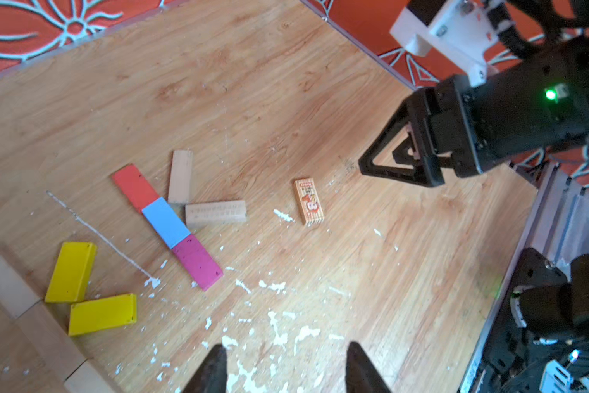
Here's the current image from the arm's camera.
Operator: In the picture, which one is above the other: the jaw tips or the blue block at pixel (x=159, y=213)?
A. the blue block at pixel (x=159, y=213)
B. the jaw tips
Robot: A.
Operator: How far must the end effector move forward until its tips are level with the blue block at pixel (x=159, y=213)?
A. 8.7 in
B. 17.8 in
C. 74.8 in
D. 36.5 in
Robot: A.
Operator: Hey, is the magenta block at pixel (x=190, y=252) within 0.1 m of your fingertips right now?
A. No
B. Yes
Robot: A.
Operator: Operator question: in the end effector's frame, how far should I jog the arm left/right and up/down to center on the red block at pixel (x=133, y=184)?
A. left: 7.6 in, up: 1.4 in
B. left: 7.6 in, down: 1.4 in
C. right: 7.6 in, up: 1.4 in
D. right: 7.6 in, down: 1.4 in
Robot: B.
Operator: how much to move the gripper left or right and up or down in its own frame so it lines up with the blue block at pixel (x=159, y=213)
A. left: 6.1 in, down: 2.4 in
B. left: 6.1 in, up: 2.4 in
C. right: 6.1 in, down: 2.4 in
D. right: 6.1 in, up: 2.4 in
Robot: A.
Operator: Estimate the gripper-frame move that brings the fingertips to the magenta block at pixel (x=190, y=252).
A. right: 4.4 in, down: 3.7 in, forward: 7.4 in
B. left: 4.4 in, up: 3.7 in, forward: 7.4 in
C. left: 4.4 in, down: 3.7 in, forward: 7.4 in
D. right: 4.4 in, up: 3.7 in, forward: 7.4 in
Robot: C.
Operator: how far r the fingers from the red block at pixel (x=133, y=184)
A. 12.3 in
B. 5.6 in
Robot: A.
